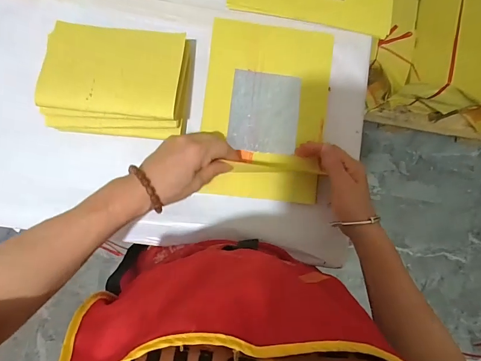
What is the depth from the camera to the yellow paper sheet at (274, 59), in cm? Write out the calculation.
Opposite edges: (275, 26), (255, 197)
Real size across the line of sight ≈ 22.1 cm
Size in pixels = √((275 - 255)² + (197 - 26)²) = 172 px
Focal length ≈ 340 px
Depth = focal length × real size / size in pixels = 340 × 22.1 / 172 = 43.7 cm
